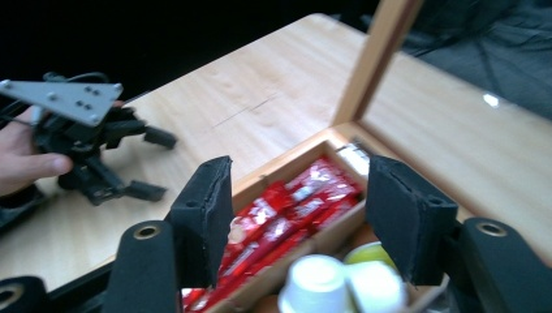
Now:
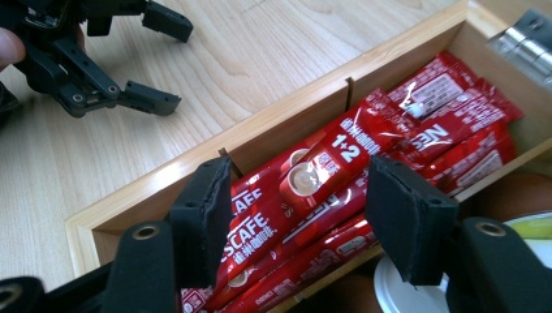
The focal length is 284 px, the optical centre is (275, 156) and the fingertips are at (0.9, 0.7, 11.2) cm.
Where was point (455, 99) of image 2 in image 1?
[327, 183]
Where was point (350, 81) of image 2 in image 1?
[264, 176]
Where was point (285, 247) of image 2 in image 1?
[225, 277]
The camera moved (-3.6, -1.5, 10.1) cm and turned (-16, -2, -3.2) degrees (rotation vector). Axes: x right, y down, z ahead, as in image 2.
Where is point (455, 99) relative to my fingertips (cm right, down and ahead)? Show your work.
Same point in image 1: (327, 183)
Lens distortion: small
Corrected for the turn = (327, 183) rotated by (16, 2, 3.2) degrees = (339, 106)
Disparity in x = 339 − 455 = -116 px
Pixels from centre = 339 − 275 = 64 px
Depth = (focal length × move right − pixels from centre × move ahead) ÷ disparity = (284 × (-3.6) − 64 × 10.1) ÷ (-116) = (-1022.4 − 646.4) ÷ (-116) = -1668.8 ÷ (-116) = 14.4 cm
Right of the camera = (x − centre x) × depth ÷ focal length = (455 − 275) × 14.4 ÷ 284 = 9.1 cm
Down from the camera = (y − centre y) × depth ÷ focal length = (99 − 156) × 14.4 ÷ 284 = -2.9 cm
From the fingertips = (right, down, depth) − fingertips = (9.1, -2.9, 14.4) − (0.9, 0.7, 11.2) = (8.2, -3.6, 3.2) cm
Between the fingers? no
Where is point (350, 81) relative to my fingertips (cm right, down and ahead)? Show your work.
Same point in image 1: (264, 176)
Lens distortion: small
Corrected for the turn = (264, 176) rotated by (16, 2, 3.2) degrees = (275, 95)
Disparity in x = 275 − 350 = -75 px
Pixels from centre = 275 − 275 = 0 px
Depth = (focal length × move right − pixels from centre × move ahead) ÷ disparity = (284 × (-3.6) − 0 × 10.1) ÷ (-75) = (-1022.4 − 0) ÷ (-75) = -1022.4 ÷ (-75) = 13.6 cm
Right of the camera = (x − centre x) × depth ÷ focal length = (350 − 275) × 13.6 ÷ 284 = 3.6 cm
Down from the camera = (y − centre y) × depth ÷ focal length = (81 − 156) × 13.6 ÷ 284 = -3.6 cm
From the fingertips = (right, down, depth) − fingertips = (3.6, -3.6, 13.6) − (0.9, 0.7, 11.2) = (2.7, -4.3, 2.4) cm
Between the fingers? no
